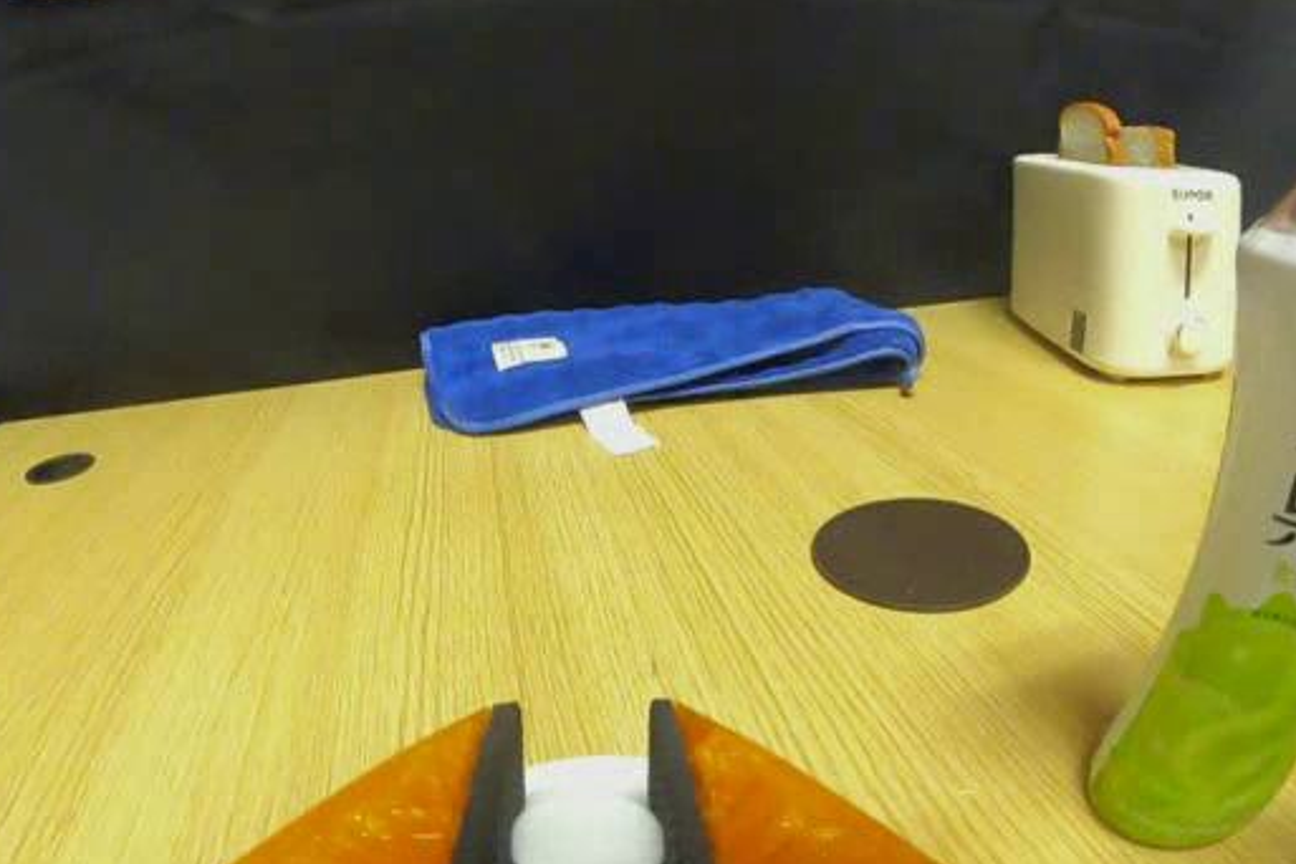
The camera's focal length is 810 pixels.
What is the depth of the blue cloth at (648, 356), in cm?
58.4
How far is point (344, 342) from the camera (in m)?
0.643
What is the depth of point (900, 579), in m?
0.308
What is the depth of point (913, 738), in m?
0.216
